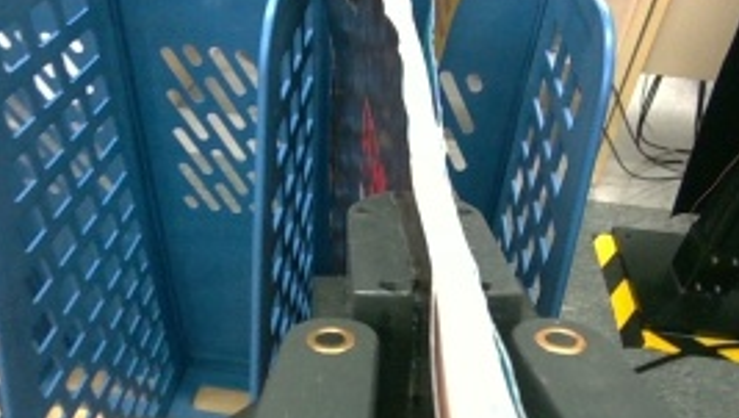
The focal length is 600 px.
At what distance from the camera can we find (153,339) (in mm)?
314

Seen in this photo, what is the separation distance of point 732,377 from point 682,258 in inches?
10.21

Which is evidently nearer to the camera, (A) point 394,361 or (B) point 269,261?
(A) point 394,361

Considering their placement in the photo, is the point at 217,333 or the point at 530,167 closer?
the point at 530,167

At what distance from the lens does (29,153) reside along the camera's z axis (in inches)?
7.42

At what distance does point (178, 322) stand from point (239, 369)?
5.4cm

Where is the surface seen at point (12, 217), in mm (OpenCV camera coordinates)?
(-111, 3, 184)

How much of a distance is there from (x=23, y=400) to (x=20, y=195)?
0.070 metres

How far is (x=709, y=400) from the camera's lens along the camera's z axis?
3.780 feet

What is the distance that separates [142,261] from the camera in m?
0.290

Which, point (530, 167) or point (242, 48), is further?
point (242, 48)

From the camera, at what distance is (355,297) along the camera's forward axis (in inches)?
3.21

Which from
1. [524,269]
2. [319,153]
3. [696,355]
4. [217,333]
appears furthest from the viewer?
[696,355]

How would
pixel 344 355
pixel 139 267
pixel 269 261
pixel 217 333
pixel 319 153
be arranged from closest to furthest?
pixel 344 355, pixel 269 261, pixel 319 153, pixel 139 267, pixel 217 333

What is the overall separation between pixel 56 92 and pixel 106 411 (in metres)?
0.146

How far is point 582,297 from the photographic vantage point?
1367 millimetres

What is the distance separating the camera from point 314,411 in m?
0.060

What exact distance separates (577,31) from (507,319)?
0.117 m

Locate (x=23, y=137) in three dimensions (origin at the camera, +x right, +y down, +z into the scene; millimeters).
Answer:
(-108, -22, 184)

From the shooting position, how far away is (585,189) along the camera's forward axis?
15.5 cm

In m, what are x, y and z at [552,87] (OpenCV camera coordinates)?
(0.058, -0.039, 0.193)

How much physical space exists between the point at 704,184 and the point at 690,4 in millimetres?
388

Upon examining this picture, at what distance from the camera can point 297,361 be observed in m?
0.067
